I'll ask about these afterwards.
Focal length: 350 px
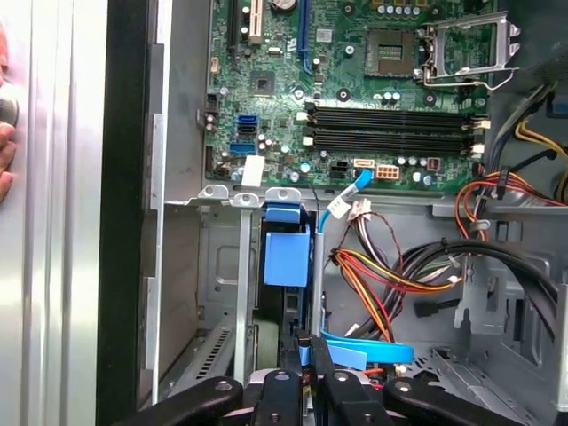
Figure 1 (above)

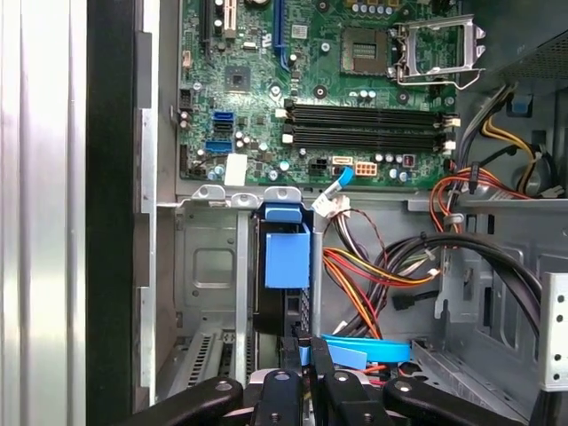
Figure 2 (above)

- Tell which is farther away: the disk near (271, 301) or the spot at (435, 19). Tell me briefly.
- the spot at (435, 19)
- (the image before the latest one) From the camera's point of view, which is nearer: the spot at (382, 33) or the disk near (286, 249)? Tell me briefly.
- Should be the disk near (286, 249).
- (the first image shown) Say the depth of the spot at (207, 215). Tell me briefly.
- 327 mm from the camera.
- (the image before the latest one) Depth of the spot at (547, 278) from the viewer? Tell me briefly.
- The camera is 209 mm from the spot at (547, 278).
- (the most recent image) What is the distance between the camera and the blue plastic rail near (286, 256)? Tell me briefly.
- Close to 165 mm.
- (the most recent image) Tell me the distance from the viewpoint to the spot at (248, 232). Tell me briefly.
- The spot at (248, 232) sits about 167 mm away.
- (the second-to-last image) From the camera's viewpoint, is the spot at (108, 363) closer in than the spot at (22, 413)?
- Yes
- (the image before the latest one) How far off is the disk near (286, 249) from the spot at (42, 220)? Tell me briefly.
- Approximately 287 mm.
